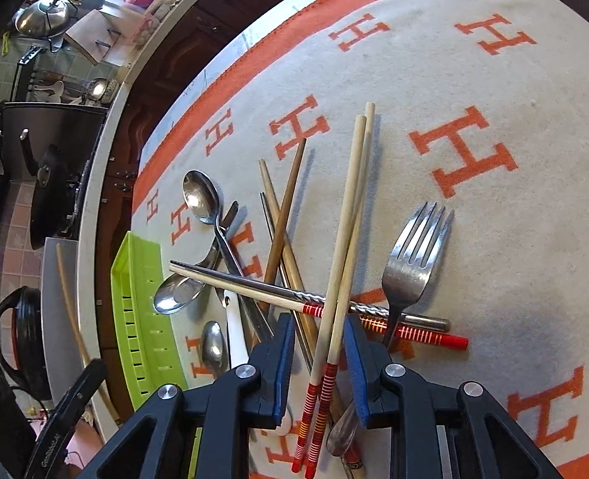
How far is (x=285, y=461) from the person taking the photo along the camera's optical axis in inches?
5.76

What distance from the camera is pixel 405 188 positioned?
12.9 centimetres

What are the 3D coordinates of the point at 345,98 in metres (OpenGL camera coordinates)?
(0.034, 0.101, -0.163)

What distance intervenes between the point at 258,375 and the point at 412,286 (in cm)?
7.1

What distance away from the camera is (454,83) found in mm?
115

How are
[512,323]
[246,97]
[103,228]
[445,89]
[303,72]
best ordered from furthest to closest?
1. [103,228]
2. [246,97]
3. [303,72]
4. [445,89]
5. [512,323]

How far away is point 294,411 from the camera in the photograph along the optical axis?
14.9cm

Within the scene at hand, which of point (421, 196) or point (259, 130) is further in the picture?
point (259, 130)

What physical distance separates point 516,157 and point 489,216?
38 mm

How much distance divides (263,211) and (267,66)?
169 millimetres

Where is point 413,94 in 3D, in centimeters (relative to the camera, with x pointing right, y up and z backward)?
(7.1, 9.2, -13.2)

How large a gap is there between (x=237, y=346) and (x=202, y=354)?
0.197ft

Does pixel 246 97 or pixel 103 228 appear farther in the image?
pixel 103 228

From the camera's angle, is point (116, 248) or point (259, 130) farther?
point (116, 248)

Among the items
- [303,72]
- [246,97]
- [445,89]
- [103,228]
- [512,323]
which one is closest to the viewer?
[512,323]

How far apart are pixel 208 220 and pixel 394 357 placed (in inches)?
7.43

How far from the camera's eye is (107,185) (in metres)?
0.512

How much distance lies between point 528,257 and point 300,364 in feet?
0.478

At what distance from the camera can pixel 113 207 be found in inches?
20.10

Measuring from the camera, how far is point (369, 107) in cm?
14.3

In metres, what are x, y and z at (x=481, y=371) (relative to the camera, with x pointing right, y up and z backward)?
(0.089, -0.062, -0.088)

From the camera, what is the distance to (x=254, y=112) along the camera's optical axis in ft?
0.741

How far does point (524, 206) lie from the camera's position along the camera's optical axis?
87 millimetres
